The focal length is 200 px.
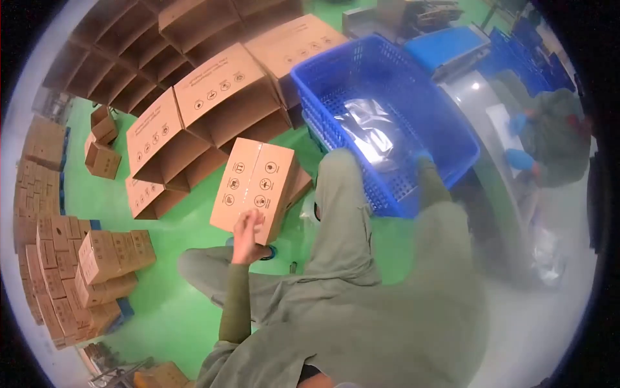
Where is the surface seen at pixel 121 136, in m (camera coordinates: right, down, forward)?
(-1.552, -0.580, 1.140)

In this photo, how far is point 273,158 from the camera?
28.29 inches

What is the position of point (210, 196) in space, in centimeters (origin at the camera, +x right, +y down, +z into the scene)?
(-54.9, -4.0, 115.2)

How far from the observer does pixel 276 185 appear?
71.6 cm

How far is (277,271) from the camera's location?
37.58 inches

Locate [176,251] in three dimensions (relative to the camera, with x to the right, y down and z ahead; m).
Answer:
(-0.793, 0.319, 1.090)

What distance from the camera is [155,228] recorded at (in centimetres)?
117.5

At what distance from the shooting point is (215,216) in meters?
0.746

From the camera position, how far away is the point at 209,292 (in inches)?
21.23

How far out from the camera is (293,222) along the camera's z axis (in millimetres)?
1070

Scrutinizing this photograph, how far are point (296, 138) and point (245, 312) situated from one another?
113.0cm

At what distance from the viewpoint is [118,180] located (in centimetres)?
137.9

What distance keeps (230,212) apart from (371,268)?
1.767 ft

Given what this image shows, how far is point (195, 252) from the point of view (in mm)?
561

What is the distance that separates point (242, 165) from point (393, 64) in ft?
2.385
